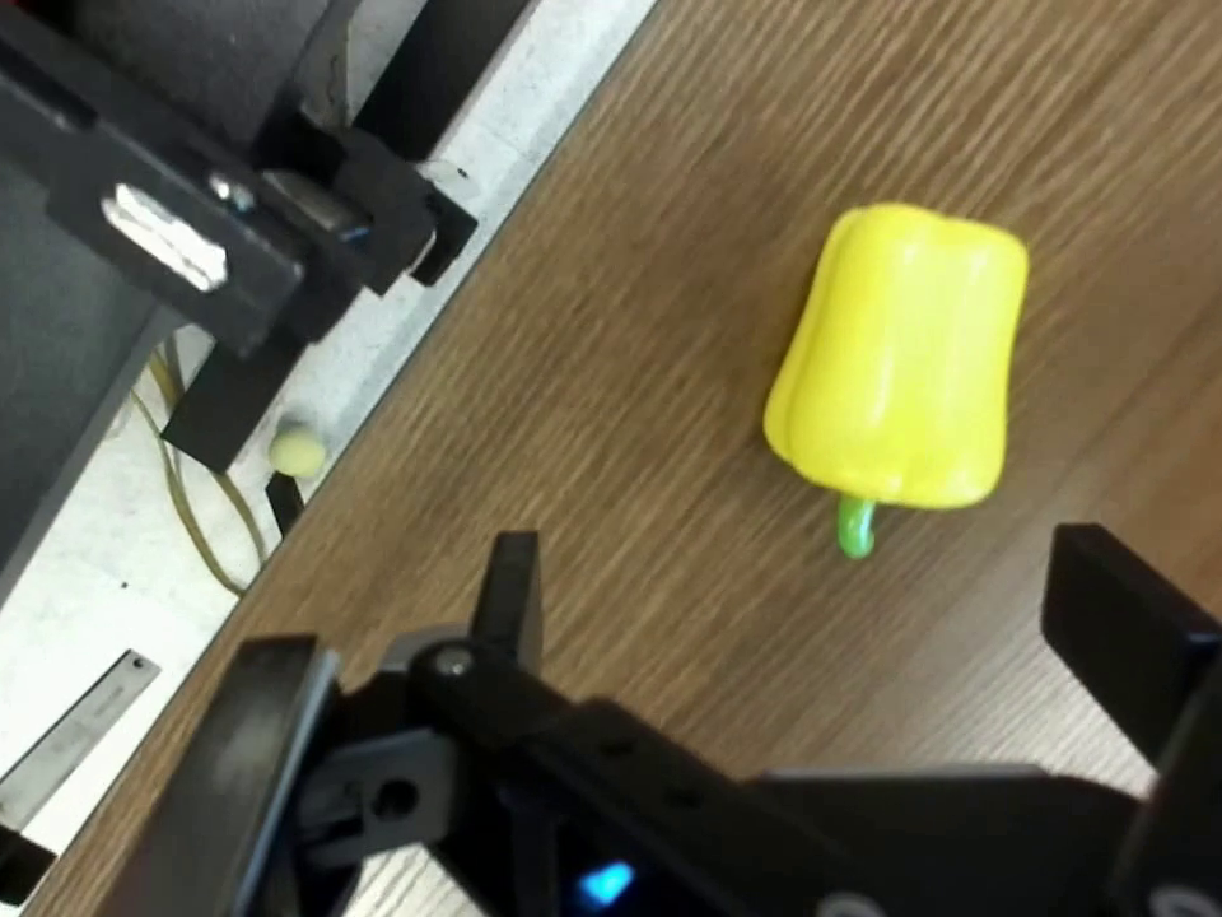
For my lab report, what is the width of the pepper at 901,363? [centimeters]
5.0 centimeters
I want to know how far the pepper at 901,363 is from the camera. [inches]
7.6 inches
